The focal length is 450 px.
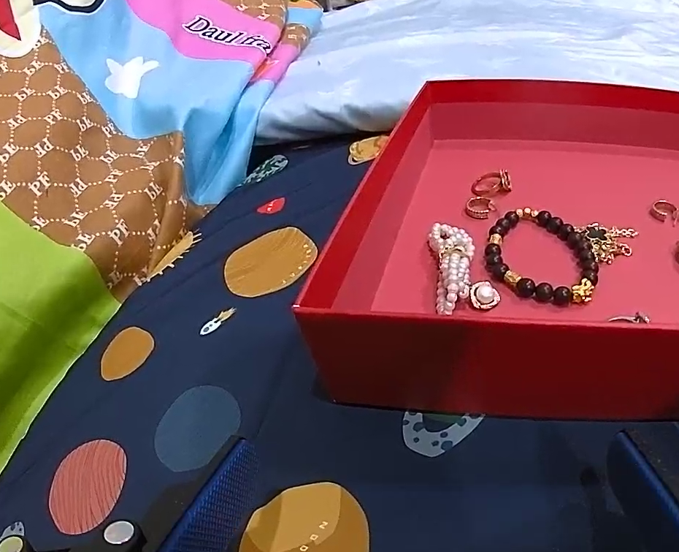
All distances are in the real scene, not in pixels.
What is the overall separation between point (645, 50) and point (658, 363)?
0.47 m

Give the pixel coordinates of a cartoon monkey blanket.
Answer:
(27, 123)

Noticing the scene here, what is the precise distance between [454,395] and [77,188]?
29.0 cm

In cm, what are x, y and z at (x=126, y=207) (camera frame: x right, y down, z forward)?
(-15.1, -4.9, 28.9)

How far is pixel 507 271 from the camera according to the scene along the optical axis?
19.2cm

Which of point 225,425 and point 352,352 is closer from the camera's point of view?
point 352,352

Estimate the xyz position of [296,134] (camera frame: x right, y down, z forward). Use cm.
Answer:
(-4.0, -12.0, 37.2)

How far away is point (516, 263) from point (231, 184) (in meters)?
0.25

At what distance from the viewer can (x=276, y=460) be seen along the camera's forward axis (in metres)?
0.15

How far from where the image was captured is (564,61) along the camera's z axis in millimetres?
353

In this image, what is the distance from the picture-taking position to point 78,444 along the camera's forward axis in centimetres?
18.1

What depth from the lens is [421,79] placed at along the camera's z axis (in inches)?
13.92

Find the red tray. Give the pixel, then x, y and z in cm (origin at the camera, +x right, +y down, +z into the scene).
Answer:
(612, 368), at (7.8, 2.7, 11.1)

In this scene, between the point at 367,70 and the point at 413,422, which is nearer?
the point at 413,422

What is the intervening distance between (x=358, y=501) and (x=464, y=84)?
278 mm

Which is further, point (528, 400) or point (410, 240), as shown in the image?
point (410, 240)

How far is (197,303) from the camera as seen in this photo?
0.791ft

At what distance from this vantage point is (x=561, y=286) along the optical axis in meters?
0.17

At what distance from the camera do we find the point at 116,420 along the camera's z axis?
0.19 meters
